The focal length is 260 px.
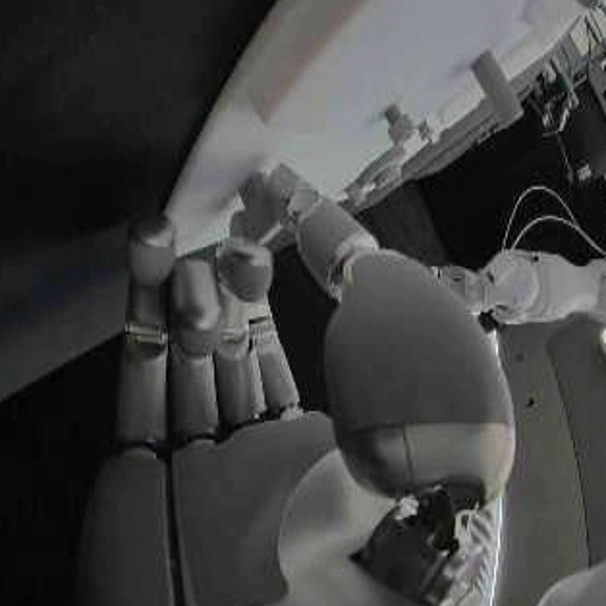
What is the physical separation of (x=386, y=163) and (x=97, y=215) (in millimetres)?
245

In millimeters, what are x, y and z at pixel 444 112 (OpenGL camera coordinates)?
(133, 138, -193)

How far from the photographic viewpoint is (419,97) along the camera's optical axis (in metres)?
0.112

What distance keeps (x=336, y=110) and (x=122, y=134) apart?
0.229ft

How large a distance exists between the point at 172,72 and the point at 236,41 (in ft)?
0.061

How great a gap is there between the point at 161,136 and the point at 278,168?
0.178 feet

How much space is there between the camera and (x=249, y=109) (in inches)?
2.85

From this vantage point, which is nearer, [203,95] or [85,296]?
[203,95]

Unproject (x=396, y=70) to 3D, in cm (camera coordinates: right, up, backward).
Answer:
(3.4, 6.6, -7.4)

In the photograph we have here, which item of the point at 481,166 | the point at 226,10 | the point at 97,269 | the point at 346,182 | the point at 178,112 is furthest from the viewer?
the point at 481,166

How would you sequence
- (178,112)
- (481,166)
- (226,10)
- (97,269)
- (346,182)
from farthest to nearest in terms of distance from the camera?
(481,166)
(346,182)
(97,269)
(178,112)
(226,10)

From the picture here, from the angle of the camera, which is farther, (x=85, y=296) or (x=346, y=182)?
(x=346, y=182)

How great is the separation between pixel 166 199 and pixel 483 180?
2915 millimetres

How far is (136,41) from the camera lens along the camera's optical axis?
3.8 centimetres

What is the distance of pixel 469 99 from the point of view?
0.190 meters

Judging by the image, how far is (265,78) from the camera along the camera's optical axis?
5.8cm

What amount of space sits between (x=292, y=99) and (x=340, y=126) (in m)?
0.038

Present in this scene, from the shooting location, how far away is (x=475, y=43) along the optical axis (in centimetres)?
8.0

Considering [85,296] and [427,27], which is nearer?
[427,27]

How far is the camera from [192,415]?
8.9cm

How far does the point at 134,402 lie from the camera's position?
0.078 m

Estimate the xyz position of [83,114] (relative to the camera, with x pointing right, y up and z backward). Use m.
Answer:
(-0.055, 0.035, -0.043)

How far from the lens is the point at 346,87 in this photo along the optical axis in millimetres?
69
